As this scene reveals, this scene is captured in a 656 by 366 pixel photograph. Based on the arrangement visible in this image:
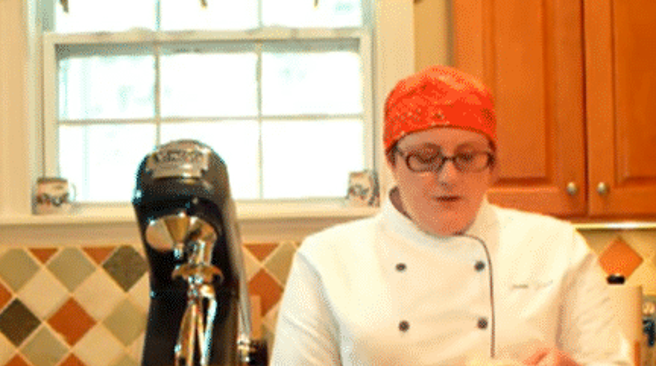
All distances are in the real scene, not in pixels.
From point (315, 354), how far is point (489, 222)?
35 cm

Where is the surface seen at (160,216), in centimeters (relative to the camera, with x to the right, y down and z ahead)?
(-27, 5, 235)

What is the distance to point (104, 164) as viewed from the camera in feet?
13.3

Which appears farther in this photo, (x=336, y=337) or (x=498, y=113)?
(x=498, y=113)

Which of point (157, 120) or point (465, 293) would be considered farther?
point (157, 120)

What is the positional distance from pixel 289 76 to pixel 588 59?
2.93 ft

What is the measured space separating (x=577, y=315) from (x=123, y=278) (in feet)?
6.28

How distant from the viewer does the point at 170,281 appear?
2.59 meters

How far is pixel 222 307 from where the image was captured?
7.89 ft

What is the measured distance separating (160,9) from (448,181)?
207 centimetres

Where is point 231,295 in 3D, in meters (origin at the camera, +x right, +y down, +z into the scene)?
(-0.16, 0.18, 2.40)

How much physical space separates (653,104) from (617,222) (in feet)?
1.04

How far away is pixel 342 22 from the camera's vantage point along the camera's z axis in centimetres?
402

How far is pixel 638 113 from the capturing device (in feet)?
11.5

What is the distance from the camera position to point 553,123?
354 centimetres

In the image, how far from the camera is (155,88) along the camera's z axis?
4042mm

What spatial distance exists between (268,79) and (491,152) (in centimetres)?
191

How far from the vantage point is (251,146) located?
402 cm

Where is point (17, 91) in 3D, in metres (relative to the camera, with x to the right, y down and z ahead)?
(-0.83, -0.24, 3.98)

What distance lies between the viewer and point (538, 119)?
139 inches

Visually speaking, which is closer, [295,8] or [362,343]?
[362,343]
